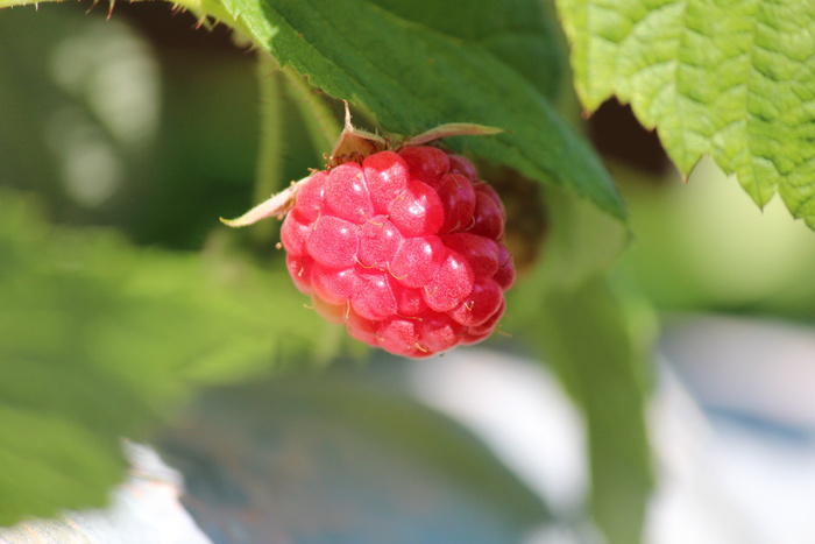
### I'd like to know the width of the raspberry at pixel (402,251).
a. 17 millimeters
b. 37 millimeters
a

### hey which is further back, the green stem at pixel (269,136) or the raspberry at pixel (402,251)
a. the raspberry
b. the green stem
b

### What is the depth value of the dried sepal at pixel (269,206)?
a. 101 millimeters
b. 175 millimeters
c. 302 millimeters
a

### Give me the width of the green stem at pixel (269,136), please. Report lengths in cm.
0.2 centimeters

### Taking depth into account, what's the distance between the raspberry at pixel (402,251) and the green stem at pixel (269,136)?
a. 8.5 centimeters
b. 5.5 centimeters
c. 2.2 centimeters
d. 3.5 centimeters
d

